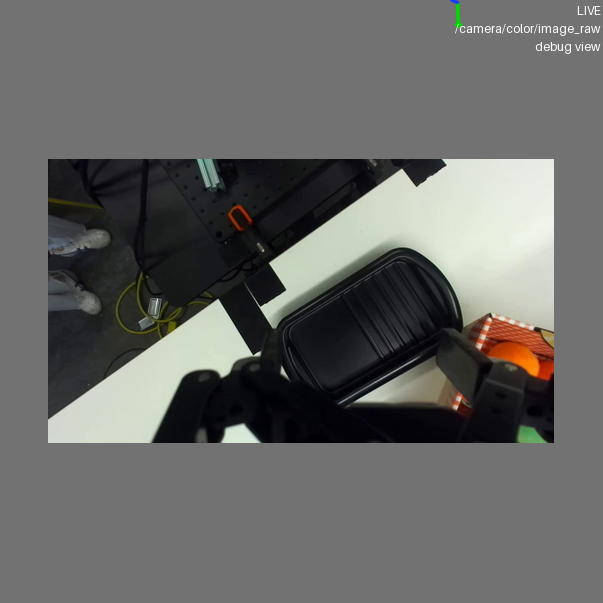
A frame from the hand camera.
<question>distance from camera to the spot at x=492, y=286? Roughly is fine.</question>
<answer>16 in.</answer>
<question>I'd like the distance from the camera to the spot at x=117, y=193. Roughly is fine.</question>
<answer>21 in.</answer>
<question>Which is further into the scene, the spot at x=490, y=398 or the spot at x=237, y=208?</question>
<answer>The spot at x=237, y=208.</answer>
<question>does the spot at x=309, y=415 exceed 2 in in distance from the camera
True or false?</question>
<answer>True.</answer>
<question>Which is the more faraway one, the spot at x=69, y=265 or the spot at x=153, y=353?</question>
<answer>The spot at x=69, y=265.</answer>
